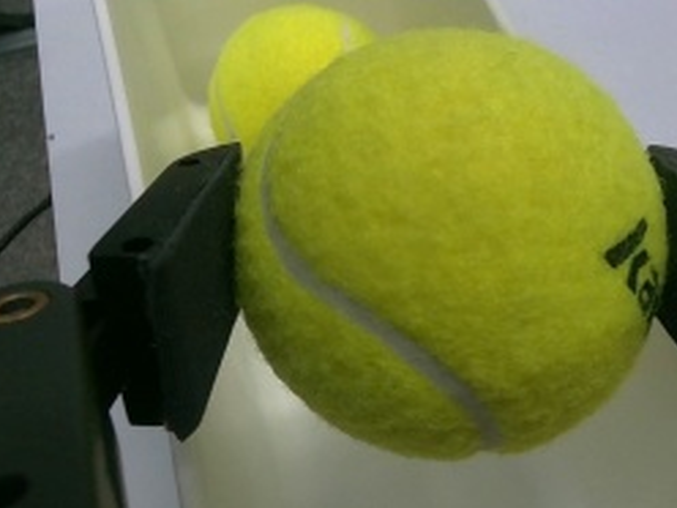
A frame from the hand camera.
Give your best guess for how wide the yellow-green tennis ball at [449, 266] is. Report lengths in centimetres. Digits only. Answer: 5.4
